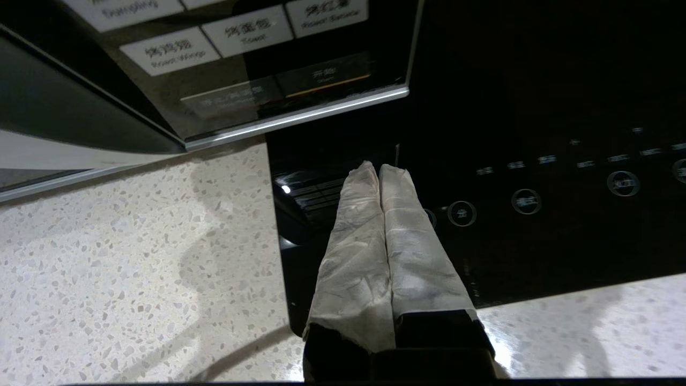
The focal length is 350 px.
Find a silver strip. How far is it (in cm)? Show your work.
Pixel: (392, 93)
Opposite edges: (186, 146), (408, 88)
Size in pixels = sqrt((408 - 186)**2 + (146 - 88)**2) = 229 px
True size ~ 10.1 cm
Distance from the camera = focal length * true size / size in pixels = 350 * 10.1 / 229 = 15.4 cm
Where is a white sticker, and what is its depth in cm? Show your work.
Pixel: (179, 50)
Opposite edges: (134, 61), (209, 42)
Size in pixels = sqrt((209 - 134)**2 + (61 - 42)**2) = 77 px
True size ~ 2.2 cm
Distance from the camera = focal length * true size / size in pixels = 350 * 2.2 / 77 = 10.0 cm
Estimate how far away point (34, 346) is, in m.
0.177
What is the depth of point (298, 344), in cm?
16.6
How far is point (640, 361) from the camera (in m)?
0.145
